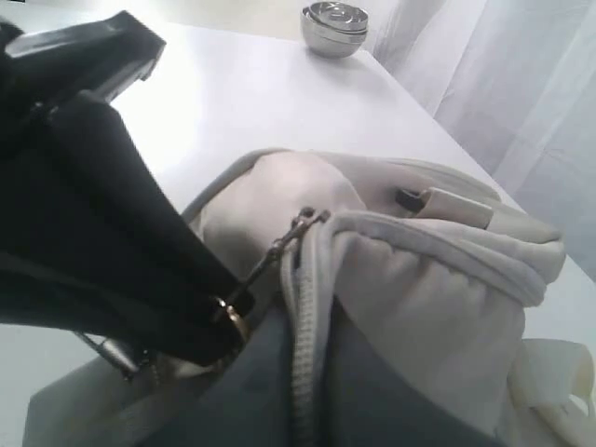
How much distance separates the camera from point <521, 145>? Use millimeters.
815 mm.
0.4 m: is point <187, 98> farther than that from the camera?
yes
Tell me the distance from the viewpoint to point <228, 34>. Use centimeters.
102.3 cm.
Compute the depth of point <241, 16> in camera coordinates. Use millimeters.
Close to 1134 mm.
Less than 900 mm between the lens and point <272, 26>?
no
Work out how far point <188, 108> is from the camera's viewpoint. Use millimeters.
It's about 708 mm away.
